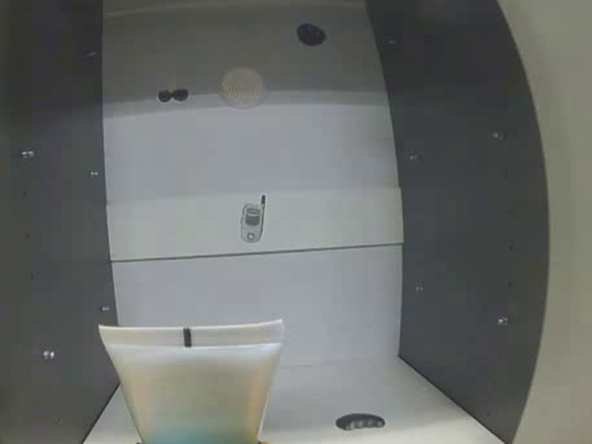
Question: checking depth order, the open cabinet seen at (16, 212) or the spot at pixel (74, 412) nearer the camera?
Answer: The open cabinet seen at (16, 212) is nearer.

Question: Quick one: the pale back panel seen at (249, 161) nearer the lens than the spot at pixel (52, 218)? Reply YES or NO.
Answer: NO

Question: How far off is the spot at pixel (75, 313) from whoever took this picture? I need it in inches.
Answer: Maybe 12.3 in.

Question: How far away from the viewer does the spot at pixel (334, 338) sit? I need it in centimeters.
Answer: Depth: 48.1 cm.

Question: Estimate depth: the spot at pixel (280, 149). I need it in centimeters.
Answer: It's roughly 48.2 cm from the lens.

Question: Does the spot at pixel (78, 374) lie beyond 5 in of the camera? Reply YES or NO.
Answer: YES

